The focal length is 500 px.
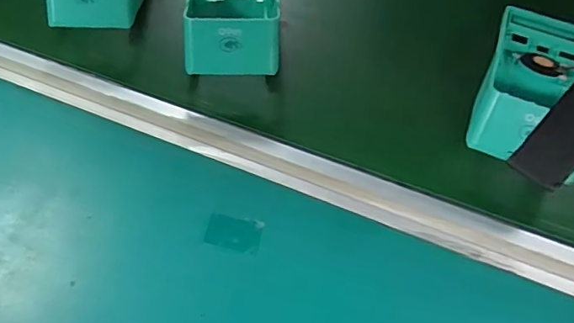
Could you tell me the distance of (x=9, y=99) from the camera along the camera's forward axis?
0.407m

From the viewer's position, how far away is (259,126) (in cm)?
41.7

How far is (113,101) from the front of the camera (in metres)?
0.418

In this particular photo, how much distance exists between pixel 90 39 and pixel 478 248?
374 millimetres

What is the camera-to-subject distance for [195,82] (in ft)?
1.423

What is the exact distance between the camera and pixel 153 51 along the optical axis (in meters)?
0.455

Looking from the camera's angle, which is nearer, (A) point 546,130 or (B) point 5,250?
(A) point 546,130

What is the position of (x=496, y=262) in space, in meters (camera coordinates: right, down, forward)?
(0.141, 0.068, 0.359)

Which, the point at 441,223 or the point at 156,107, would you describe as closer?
the point at 441,223

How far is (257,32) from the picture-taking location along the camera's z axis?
40.7 cm

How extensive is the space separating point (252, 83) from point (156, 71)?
8.7 cm

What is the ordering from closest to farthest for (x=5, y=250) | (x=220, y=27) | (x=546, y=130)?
(x=546, y=130) → (x=5, y=250) → (x=220, y=27)

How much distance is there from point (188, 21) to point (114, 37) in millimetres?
99

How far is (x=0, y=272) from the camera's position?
33.4cm

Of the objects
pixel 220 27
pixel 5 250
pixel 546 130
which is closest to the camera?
pixel 546 130

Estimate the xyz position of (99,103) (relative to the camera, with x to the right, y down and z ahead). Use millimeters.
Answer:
(-159, -50, 414)

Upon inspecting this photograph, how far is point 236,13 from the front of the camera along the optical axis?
0.454 meters

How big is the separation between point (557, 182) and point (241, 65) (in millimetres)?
250

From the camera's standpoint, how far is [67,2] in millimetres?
427

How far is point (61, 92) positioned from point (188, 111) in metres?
0.112

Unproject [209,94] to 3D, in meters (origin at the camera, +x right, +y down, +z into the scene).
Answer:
(-0.067, -0.058, 0.430)

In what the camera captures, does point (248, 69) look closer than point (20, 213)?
No

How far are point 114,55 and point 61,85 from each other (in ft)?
0.183
